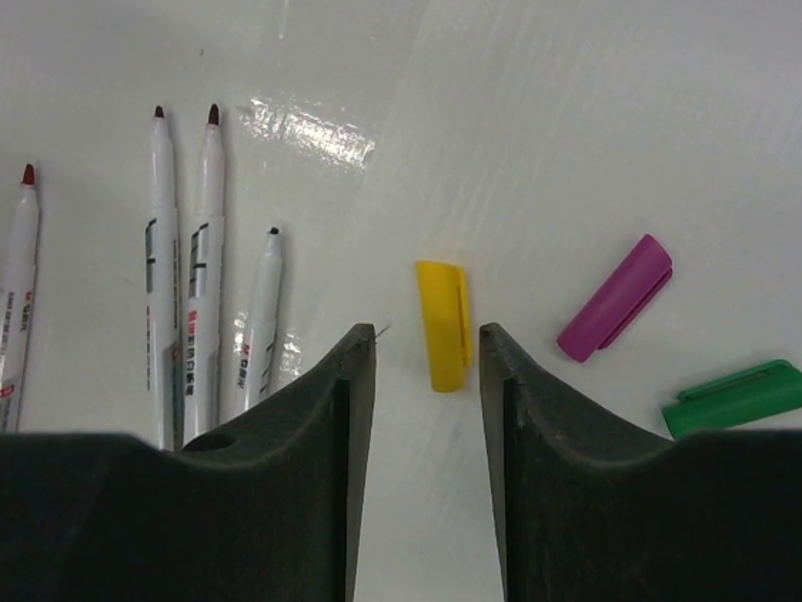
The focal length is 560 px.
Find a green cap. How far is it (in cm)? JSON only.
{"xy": [774, 388], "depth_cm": 15.9}
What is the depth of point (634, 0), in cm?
16.0
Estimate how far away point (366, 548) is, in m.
0.194
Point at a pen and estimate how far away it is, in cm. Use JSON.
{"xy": [16, 288], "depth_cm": 19.7}
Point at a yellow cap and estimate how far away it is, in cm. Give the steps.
Pixel: (441, 281)
Opposite edges: (439, 263), (456, 390)
Size in the image = √((456 - 439)² + (390 - 263)²) = 128 px
Physical size ≈ 4.0 cm
Depth = focal length × physical size / size in the image = 560 × 4.0 / 128 = 17.5 cm
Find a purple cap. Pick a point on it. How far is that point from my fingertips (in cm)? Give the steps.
Where the fingertips would meet: pixel (426, 335), depth ≈ 15.0 cm
Purple cap: pixel (644, 271), depth ≈ 16.1 cm
Forward = object depth - fingertip depth = 16.1 - 15.0 = 1.1 cm
Right of the fingertips ≈ 6.3 cm
Down from the fingertips ≈ -1.7 cm
Distance = √(forward² + right² + down²) = √(1.1² + 6.3² + (-1.7)²) = 6.6 cm
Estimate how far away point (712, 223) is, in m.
0.164
